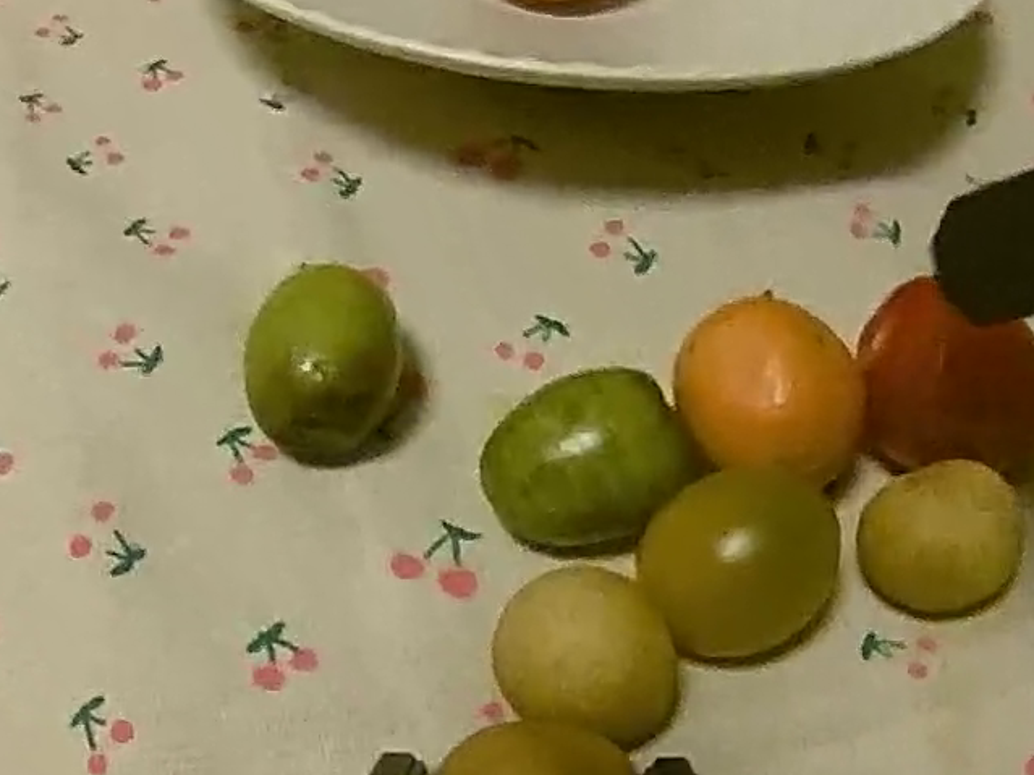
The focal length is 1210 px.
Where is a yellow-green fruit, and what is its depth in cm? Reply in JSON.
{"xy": [583, 652], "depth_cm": 16.9}
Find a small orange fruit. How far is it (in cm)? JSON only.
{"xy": [772, 389], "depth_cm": 19.2}
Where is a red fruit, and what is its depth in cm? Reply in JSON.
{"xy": [952, 389], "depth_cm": 19.6}
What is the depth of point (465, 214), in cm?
24.3
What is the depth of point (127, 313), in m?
0.219
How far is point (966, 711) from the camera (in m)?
0.185
